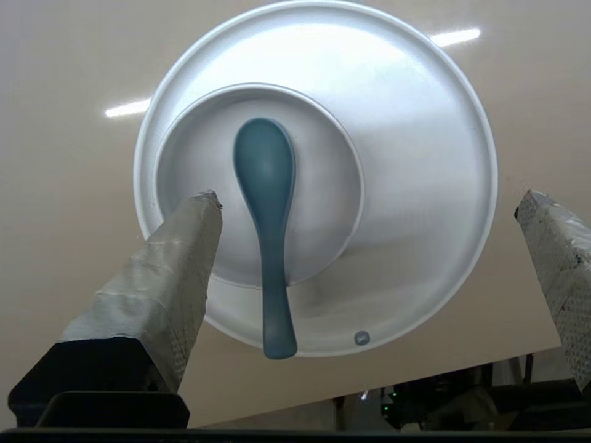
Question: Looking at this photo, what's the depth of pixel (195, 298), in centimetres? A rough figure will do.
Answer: 11 cm

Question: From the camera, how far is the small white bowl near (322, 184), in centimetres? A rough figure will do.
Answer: 28 cm

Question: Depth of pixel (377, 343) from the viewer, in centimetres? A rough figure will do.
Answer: 31 cm

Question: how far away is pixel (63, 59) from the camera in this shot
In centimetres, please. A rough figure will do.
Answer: 28 cm

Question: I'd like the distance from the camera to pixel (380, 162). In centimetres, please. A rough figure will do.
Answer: 28 cm

